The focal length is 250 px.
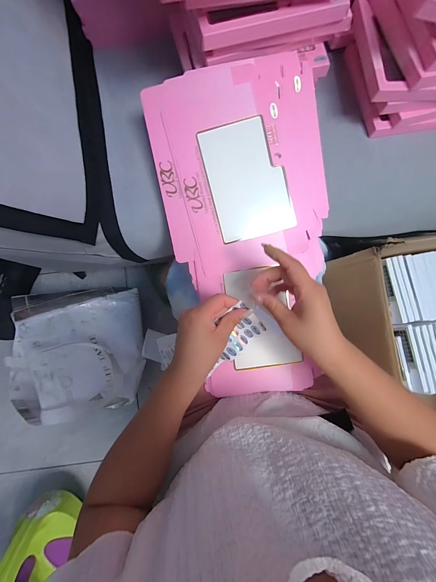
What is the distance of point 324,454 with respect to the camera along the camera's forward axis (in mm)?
247

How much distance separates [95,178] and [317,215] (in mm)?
334

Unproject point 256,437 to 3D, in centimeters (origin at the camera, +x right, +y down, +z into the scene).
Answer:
(4.4, 16.8, 29.1)

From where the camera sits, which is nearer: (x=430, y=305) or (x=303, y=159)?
(x=303, y=159)

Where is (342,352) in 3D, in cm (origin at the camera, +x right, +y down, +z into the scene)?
(13.7, 6.7, 27.6)

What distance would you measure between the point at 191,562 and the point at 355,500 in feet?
0.449

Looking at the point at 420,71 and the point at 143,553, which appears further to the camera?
the point at 420,71

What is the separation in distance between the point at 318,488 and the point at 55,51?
614 millimetres

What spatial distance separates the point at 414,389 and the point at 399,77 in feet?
2.263

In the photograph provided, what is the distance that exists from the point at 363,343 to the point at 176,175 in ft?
1.556

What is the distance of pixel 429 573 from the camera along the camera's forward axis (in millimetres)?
160

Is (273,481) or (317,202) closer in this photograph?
(273,481)

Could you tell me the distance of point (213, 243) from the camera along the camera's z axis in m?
0.369

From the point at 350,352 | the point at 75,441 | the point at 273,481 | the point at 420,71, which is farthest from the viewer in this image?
the point at 75,441

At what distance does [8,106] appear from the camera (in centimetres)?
28.2

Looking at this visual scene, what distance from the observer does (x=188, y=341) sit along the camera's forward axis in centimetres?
30.0

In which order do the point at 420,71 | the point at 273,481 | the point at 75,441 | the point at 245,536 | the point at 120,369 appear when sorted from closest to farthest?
1. the point at 245,536
2. the point at 273,481
3. the point at 420,71
4. the point at 120,369
5. the point at 75,441

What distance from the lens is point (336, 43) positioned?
1.346 feet

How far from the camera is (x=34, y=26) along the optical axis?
32.9 cm

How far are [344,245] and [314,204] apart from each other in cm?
44.1

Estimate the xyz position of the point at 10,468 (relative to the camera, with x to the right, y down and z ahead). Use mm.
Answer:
(-651, 554, 790)

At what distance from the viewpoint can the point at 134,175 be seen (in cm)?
39.3

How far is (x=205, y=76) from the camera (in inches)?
13.20
